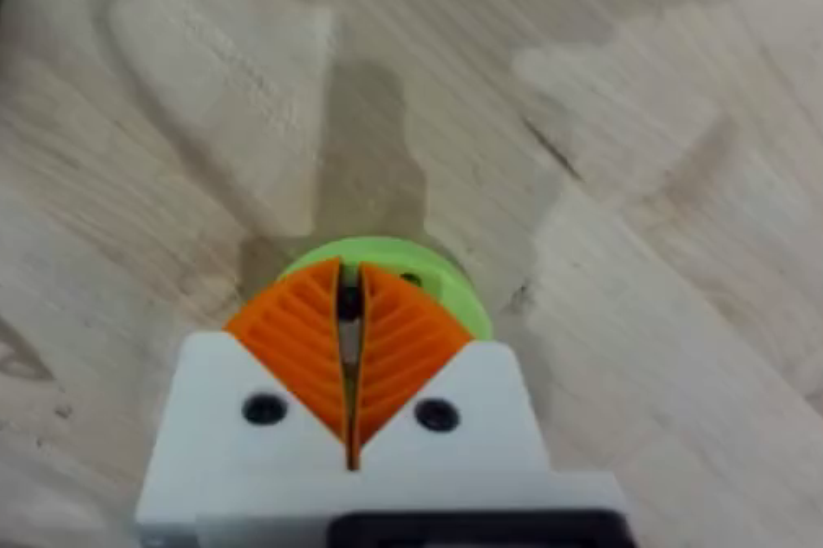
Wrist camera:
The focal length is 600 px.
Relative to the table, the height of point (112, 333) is 0 millimetres.
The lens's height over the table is 201 millimetres.
